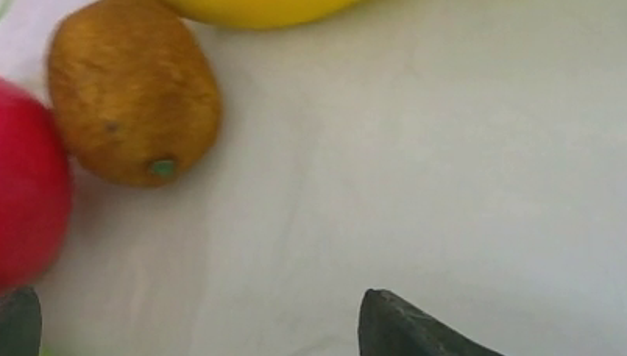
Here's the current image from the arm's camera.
Locate a brown kiwi and estimate the distance from the camera (cm).

<134, 86>, 20 cm

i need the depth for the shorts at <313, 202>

I can't spot any shorts.

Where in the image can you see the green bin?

I can't spot any green bin.

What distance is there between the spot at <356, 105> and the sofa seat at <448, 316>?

No sofa seat in view, so I can't say.

